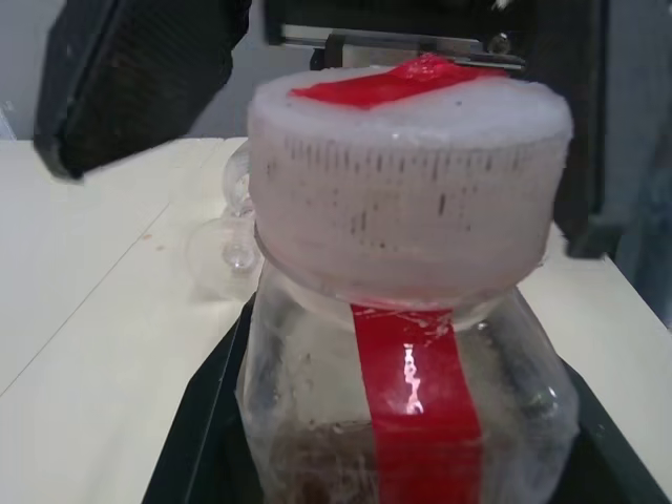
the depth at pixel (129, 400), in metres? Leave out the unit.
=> 0.229
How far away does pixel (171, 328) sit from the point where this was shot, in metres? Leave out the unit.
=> 0.275
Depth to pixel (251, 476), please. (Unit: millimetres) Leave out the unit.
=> 61
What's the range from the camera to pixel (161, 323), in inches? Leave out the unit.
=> 11.0
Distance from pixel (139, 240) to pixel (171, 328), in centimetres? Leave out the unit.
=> 12.8
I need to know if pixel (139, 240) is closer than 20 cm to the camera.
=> No
